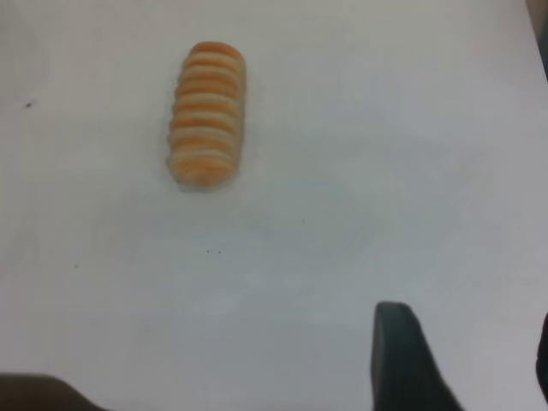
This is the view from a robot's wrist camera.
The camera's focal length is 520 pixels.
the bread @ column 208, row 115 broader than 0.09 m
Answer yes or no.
No
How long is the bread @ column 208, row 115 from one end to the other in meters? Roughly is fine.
Approximately 0.14 m
